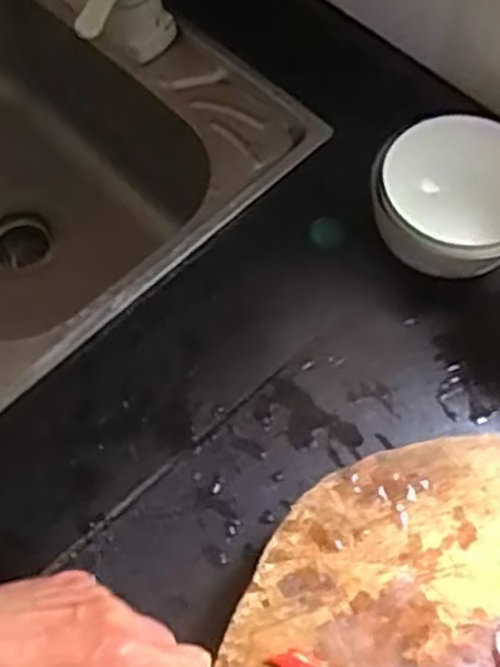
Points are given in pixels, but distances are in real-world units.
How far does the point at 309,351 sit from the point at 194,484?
0.15 meters

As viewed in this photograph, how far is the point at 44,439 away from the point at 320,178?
0.33m

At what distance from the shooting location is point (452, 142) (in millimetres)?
715

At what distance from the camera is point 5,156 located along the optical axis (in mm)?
943

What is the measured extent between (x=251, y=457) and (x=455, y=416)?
165 millimetres

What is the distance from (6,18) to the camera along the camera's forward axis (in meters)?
0.95

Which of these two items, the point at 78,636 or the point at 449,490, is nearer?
the point at 78,636

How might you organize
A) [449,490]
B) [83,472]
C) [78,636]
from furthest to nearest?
[83,472] > [449,490] > [78,636]

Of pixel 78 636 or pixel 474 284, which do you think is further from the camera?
pixel 474 284

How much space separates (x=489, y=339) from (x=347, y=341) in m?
0.11

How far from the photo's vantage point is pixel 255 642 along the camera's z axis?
506 mm

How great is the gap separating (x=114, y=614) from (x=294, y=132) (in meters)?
0.53

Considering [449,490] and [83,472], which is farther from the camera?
[83,472]

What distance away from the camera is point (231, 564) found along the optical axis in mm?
605

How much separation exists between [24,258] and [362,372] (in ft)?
1.50

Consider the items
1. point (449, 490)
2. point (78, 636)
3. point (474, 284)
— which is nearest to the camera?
point (78, 636)

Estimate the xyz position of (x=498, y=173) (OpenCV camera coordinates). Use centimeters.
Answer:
(20.0, -12.7, 72.4)

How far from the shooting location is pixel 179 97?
2.702 ft

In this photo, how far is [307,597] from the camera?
20.51 inches

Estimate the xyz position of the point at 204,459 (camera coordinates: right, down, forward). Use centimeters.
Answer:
(-3.7, 9.9, 64.1)

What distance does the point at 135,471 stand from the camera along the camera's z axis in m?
0.64

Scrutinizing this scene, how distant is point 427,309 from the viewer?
70.6cm

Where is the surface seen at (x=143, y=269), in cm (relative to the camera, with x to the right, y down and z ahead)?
(-9.4, -5.3, 72.5)
